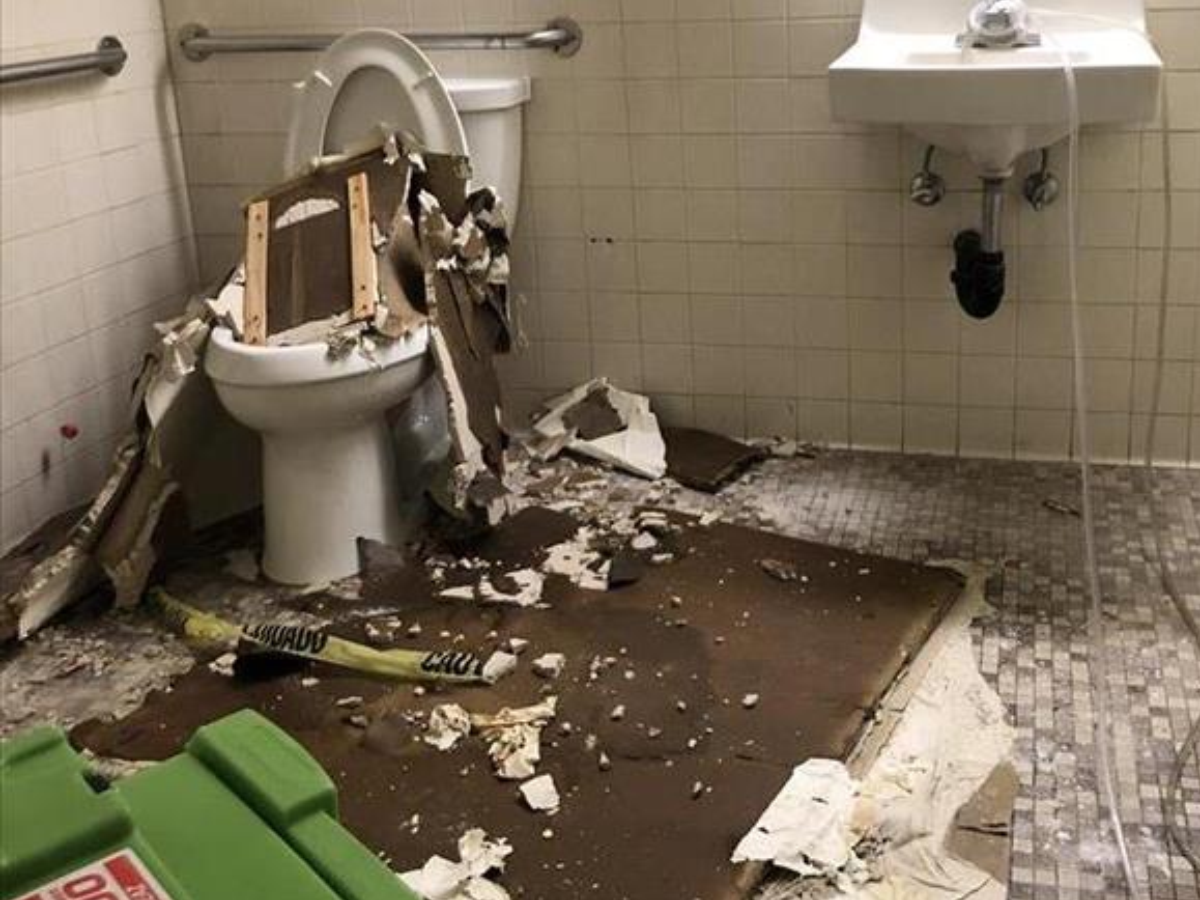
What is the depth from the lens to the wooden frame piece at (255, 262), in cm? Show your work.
Edge pixels: (259, 199), (254, 344)
True size across the line of sight ≈ 25.4 cm
Size in the image = √((259 − 254)² + (344 − 199)²) = 145 px
Focal length ≈ 1320 px
Distance = focal length × true size / size in the image = 1320 × 25.4 / 145 = 231.2 cm
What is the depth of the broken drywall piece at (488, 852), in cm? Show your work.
Edge pixels: (457, 852), (512, 852)
True size across the line of sight ≈ 6.8 cm
Size in the image = 512 − 457 = 55 px
Distance = focal length × true size / size in the image = 1320 × 6.8 / 55 = 163.2 cm
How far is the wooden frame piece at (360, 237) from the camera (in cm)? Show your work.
Edge pixels: (360, 171), (365, 319)
True size across the line of sight ≈ 25.9 cm
Size in the image = √((365 − 360)² + (319 − 171)²) = 148 px
Distance = focal length × true size / size in the image = 1320 × 25.9 / 148 = 231.0 cm
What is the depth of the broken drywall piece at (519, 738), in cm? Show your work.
Edge pixels: (471, 717), (554, 717)
True size across the line of sight ≈ 11.6 cm
Size in the image = 554 − 471 = 83 px
Distance = focal length × true size / size in the image = 1320 × 11.6 / 83 = 184.5 cm
